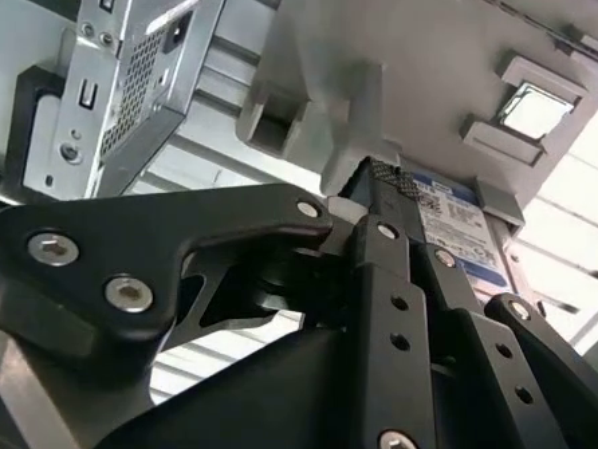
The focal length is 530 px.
Estimate the distance that separates pixel (x=557, y=258) and pixel (x=547, y=54). Use mm. Roughly is fine.

Approximately 171 millimeters

Compute the norm of the vector from pixel (x=483, y=390) to pixel (x=559, y=3). Use mm. Roughly is fine.

Approximately 303 millimeters

Identify whichever of pixel (x=557, y=258) and pixel (x=483, y=390) lies farther from the camera.

Pixel (x=557, y=258)

am i right that pixel (x=42, y=74) is further from camera than pixel (x=547, y=54)

No

depth from camera for pixel (x=559, y=3)
Use mm. Roughly is fine.

Approximately 306 millimeters

